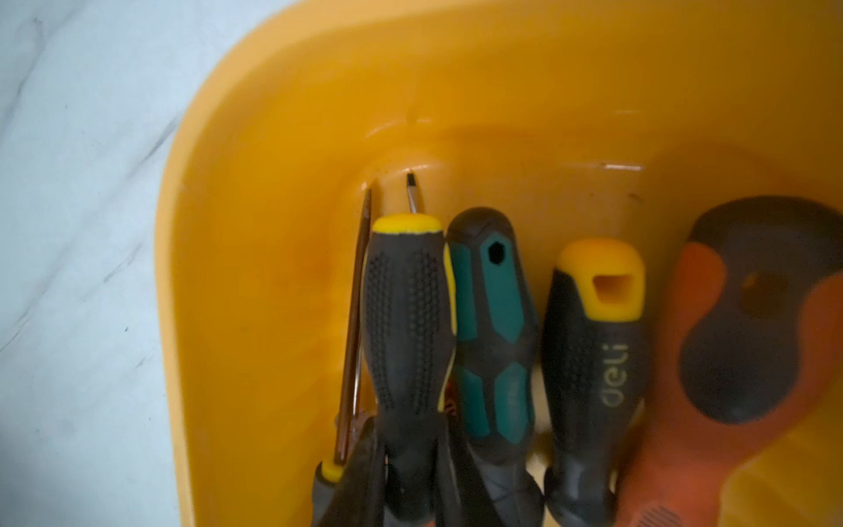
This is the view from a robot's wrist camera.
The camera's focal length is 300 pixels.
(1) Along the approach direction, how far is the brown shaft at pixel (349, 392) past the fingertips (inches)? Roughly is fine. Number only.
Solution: 1
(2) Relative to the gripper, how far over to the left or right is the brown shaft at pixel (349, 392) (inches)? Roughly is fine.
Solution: left 1
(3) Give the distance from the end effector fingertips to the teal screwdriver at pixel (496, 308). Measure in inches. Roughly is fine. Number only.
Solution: 2
